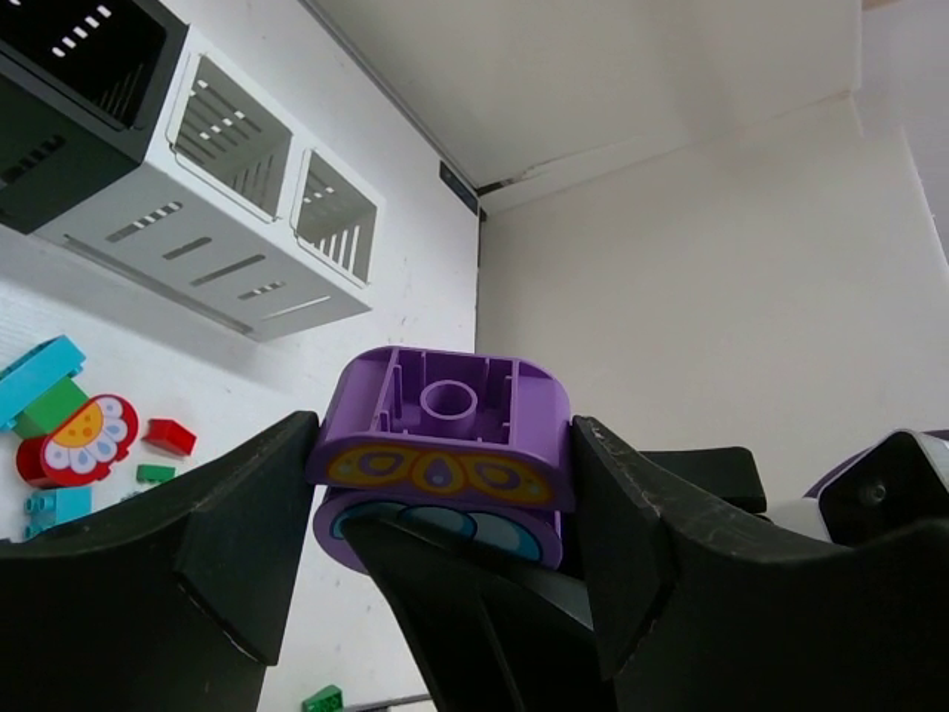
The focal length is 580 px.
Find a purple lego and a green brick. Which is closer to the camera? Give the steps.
Purple lego: pixel (423, 423), depth ≈ 13.4 cm
Green brick: pixel (64, 399), depth ≈ 34.2 cm
Comparison: 13.4 < 34.2
Closer to the camera: purple lego
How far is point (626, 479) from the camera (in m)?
0.098
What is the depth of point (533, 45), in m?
0.724
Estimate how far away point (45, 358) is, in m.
0.337
